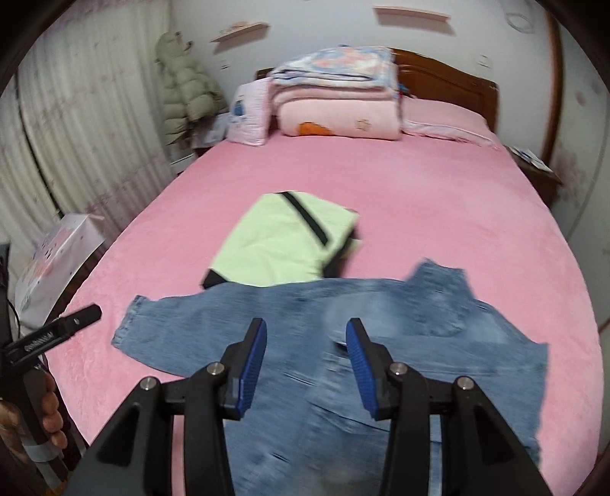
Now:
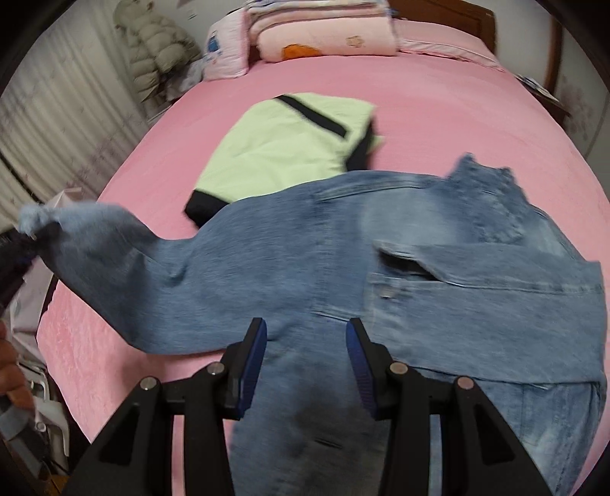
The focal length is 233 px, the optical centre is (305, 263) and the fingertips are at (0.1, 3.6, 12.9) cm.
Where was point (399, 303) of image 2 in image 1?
[341, 375]
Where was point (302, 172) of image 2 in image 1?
[290, 270]
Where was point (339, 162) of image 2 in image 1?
[318, 269]
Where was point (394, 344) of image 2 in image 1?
[331, 401]
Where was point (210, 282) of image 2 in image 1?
[214, 337]
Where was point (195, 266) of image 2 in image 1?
[205, 321]
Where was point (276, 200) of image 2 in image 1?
[269, 292]
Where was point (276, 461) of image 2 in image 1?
[242, 464]
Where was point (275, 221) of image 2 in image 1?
[267, 308]
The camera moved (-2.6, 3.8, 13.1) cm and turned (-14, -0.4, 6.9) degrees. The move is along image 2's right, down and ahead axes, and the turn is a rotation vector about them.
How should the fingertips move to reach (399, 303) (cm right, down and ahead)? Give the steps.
In image 1: (341, 375)
Lens distortion: small
Without the rotation = (341, 375) rotated by (14, 0.4, -6.9) degrees = (349, 307)
Disparity in x = 349 - 399 = -50 px
Pixels from centre = 349 - 305 = 44 px
Depth = (focal length * move right - pixels from centre * move ahead) / disparity = (233 * (-2.6) - 44 * 13.1) / (-50) = (-605.8 - 576.4) / (-50) = -1182.2 / (-50) = 23.6 cm
Right of the camera ~ 10.2 cm
Down from the camera ~ 4.4 cm
From the fingertips = (right, down, depth) - fingertips = (10.2, 4.4, 23.6) - (0.1, 3.6, 12.9) = (10.1, 0.8, 10.7) cm
Between the fingers? no
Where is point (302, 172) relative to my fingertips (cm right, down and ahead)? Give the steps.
In image 1: (290, 270)
Lens distortion: too large to triangulate
Estimated depth ~ 32.1 cm
Right of the camera ~ -0.5 cm
Down from the camera ~ -13.2 cm
From the fingertips = (right, down, depth) - fingertips = (-0.5, -13.2, 32.1) - (0.1, 3.6, 12.9) = (-0.6, -16.8, 19.2) cm
Between the fingers? no
